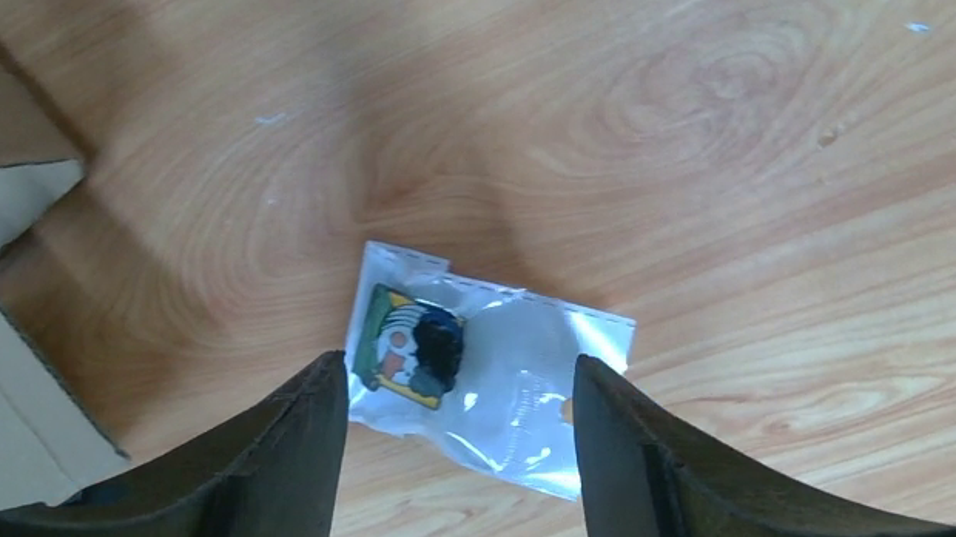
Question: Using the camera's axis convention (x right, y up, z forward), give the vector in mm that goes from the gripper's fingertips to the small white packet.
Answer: (1, 4, 10)

